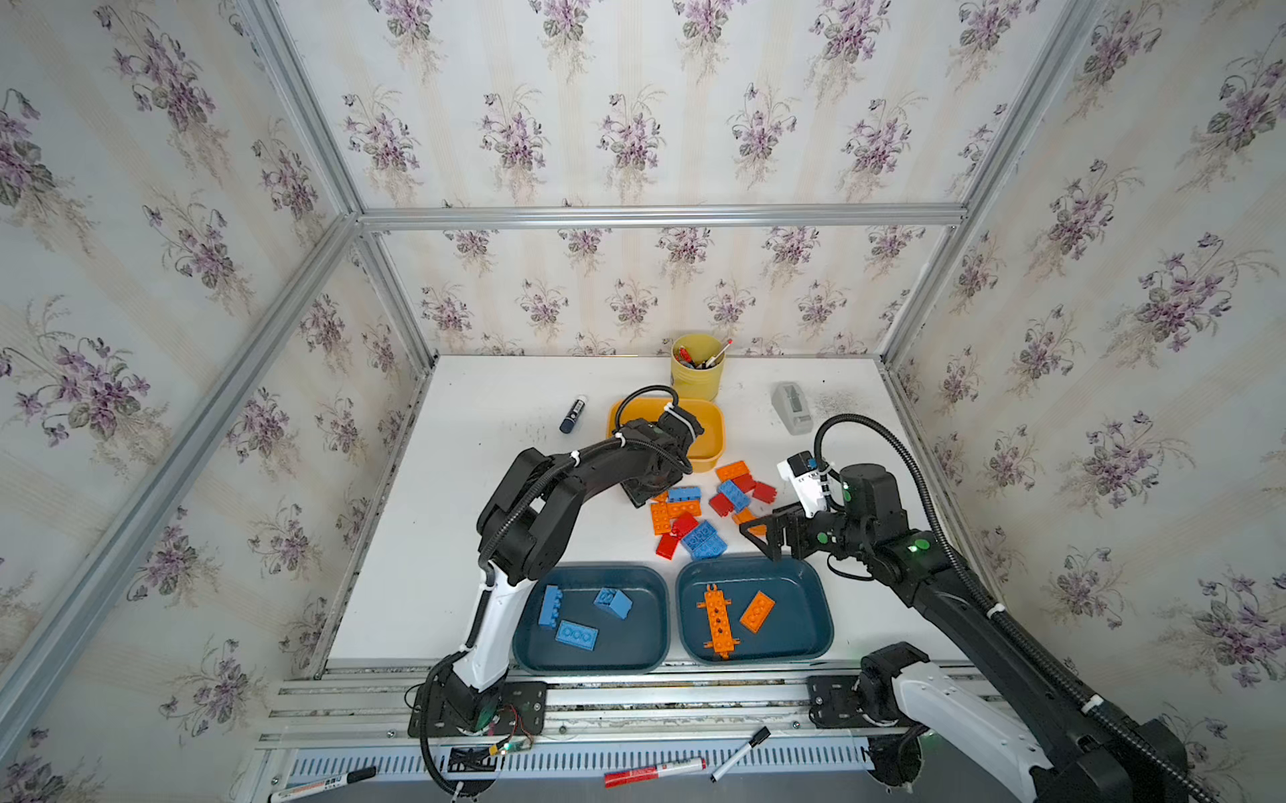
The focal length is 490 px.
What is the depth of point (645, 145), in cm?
90.9
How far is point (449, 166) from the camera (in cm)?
91.7
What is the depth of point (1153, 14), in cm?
66.3
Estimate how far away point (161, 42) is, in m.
0.59
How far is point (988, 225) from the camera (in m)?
0.97
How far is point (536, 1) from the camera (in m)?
0.75
